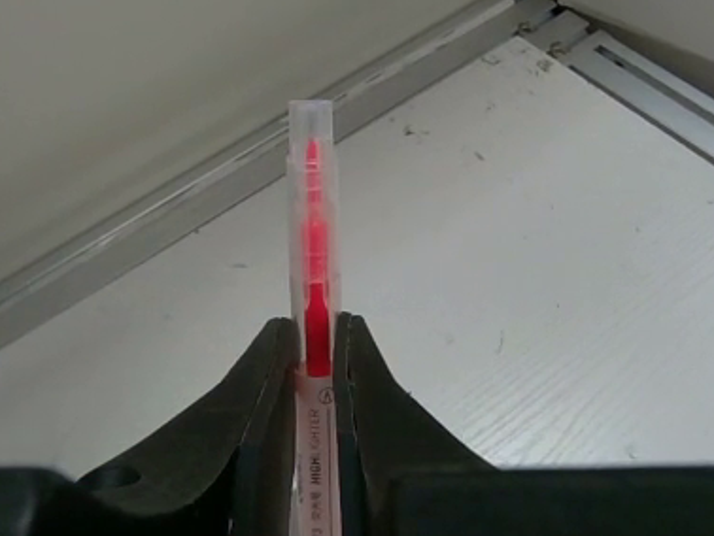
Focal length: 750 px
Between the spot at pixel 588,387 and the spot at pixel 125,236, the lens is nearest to the spot at pixel 588,387.
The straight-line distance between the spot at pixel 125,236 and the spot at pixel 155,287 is four centimetres.
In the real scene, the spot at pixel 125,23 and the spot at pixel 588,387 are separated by twenty-eight centimetres, point to point.
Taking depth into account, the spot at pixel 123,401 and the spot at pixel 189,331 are five centimetres apart.
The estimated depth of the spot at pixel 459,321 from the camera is thirty-seven centimetres.
